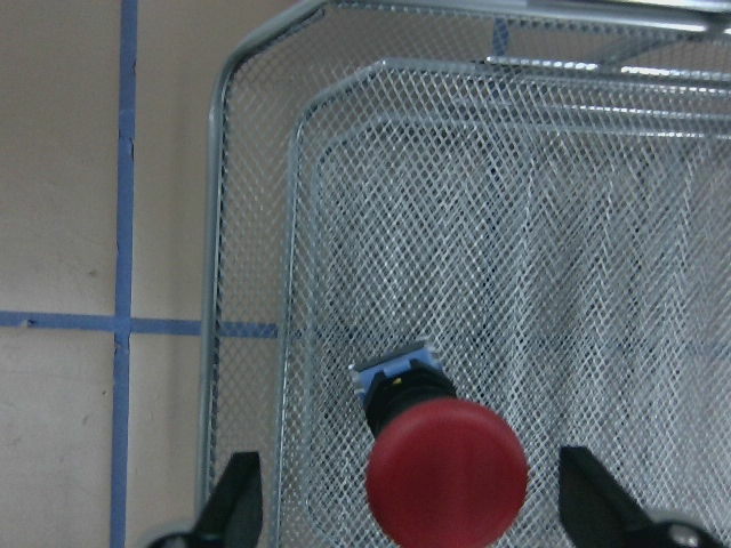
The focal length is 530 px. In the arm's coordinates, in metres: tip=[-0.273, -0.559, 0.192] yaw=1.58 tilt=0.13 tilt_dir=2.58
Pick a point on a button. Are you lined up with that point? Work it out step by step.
Button: pixel (449, 469)
Spot straight below the gripper: (406, 465)
Offset right in the picture ≈ 0.005 m
Offset up in the picture ≈ 0.012 m
Picture right, in the arm's axes = (cos(yaw), sin(yaw)) = (cos(1.58), sin(1.58)) = (-0.009, 1.000)
Picture up, in the arm's axes = (-sin(yaw), cos(yaw)) = (-1.000, -0.009)
Move = offset right × picture right + offset up × picture up = 0.005 × (-0.009, 1.000) + 0.012 × (-1.000, -0.009) = (-0.012, 0.005) m
Goal = tip + move = (-0.273, -0.559) + (-0.012, 0.005) = (-0.285, -0.554) m
Distance to move = √((-0.012)² + 0.005²) = 0.013 m
Lined up (within 0.02 m)? 0.013 < 0.02, so yes
